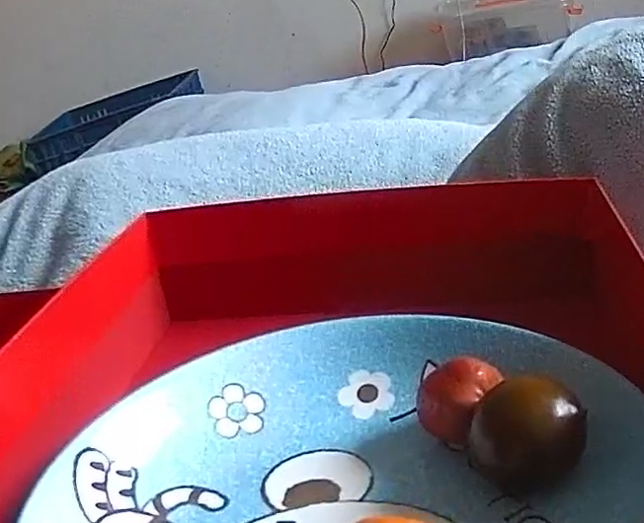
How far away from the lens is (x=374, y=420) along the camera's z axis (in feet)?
0.903

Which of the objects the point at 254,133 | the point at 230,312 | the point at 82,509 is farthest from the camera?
the point at 254,133

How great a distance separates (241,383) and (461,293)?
0.127m

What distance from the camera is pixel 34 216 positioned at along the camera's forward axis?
1.581 feet

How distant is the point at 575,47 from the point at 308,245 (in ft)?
2.714

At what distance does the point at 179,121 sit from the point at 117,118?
852mm

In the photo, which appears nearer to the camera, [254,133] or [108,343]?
[108,343]

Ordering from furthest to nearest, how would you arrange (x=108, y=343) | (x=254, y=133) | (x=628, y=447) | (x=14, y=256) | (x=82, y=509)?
(x=254, y=133), (x=14, y=256), (x=108, y=343), (x=82, y=509), (x=628, y=447)

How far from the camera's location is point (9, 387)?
253 mm

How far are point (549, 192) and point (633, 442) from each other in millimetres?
167

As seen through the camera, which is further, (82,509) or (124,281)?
(124,281)

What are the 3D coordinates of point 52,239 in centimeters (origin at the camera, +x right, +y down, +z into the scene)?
(-18.1, -1.9, 47.2)

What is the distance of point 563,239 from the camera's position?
34.6 cm

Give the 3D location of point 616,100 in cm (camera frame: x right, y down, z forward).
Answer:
(14.6, -8.5, 34.5)

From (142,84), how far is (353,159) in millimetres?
1700

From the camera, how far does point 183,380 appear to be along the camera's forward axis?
280 millimetres

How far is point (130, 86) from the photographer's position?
2.093m

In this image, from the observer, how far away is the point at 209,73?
206.8 cm

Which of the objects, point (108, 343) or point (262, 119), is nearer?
point (108, 343)

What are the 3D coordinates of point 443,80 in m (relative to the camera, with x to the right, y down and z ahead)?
(0.174, -0.269, 1.046)

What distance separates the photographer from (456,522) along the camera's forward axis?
0.710ft

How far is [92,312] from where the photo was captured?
32.0cm

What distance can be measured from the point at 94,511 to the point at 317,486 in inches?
3.08
